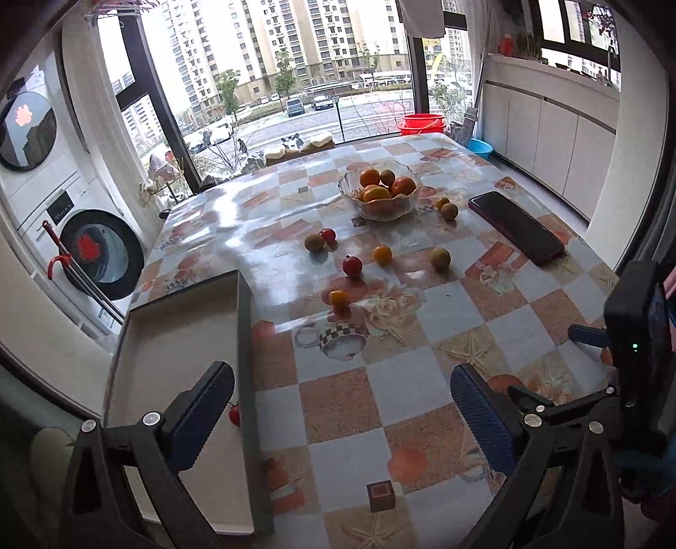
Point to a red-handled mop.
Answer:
[80,279]

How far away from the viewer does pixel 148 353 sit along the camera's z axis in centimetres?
29.0

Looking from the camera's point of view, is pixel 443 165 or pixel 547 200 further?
pixel 547 200

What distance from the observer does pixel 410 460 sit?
0.173 meters

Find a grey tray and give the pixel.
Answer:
[178,338]

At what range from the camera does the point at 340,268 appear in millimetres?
332

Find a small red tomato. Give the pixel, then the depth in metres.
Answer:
(233, 416), 0.204 metres

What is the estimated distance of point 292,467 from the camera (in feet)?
0.607

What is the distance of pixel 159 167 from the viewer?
1.125m

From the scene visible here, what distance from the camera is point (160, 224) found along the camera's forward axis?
1.449 metres

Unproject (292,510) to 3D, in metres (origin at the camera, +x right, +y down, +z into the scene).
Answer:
(-0.041, 0.185, 0.156)

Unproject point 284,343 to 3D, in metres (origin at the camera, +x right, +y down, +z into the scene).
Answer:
(-0.060, 0.059, 0.273)

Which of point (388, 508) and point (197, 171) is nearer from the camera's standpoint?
point (388, 508)

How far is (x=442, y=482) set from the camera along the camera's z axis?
0.504 ft

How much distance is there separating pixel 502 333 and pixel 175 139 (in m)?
1.950

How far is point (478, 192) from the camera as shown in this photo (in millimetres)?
395

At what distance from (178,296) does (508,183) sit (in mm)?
595

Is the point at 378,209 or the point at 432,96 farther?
the point at 432,96

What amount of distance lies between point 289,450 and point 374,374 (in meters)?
0.106

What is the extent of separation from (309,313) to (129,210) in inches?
75.18
